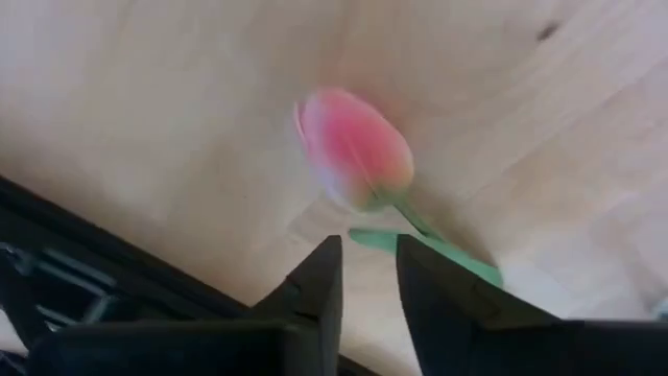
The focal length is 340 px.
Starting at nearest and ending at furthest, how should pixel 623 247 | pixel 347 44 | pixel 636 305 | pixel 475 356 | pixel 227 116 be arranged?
pixel 475 356
pixel 347 44
pixel 227 116
pixel 623 247
pixel 636 305

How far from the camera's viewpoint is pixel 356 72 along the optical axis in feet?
0.415

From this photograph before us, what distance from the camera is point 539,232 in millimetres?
164

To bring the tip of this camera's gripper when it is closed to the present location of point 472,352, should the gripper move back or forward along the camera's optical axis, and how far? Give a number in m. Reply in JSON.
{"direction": "back", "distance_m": 0.049}

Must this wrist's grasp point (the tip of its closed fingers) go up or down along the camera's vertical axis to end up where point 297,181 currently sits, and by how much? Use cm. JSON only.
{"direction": "up", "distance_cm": 2.3}

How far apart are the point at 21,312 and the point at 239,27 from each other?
22.0cm

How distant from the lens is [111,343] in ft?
0.115

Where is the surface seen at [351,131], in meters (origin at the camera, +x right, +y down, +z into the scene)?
(0.005, -0.020, 0.115)

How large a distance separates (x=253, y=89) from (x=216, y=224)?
0.079m

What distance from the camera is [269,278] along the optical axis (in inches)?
7.93

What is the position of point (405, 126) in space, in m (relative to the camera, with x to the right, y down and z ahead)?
(0.028, -0.026, 0.138)

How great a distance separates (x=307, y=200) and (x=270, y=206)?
1.9cm

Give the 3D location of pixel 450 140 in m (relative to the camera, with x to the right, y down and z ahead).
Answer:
(0.047, -0.020, 0.139)

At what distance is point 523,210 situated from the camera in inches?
6.18

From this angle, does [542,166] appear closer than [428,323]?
No

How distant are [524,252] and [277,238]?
5.05 inches

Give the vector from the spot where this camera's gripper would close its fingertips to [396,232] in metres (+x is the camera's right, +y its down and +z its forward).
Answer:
(0.019, 0.002, 0.058)

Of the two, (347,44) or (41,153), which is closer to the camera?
(347,44)

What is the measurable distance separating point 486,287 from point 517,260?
0.124 meters

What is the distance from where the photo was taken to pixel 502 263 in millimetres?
179

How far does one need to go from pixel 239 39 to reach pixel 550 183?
0.463 ft

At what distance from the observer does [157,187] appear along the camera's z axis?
0.167 meters

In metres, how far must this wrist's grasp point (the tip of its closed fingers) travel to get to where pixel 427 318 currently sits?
0.034

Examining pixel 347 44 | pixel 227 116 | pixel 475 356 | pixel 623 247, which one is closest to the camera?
pixel 475 356

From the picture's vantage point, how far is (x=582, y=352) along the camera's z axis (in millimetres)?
37

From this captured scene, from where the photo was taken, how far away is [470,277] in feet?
0.249

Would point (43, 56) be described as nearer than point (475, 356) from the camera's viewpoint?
No
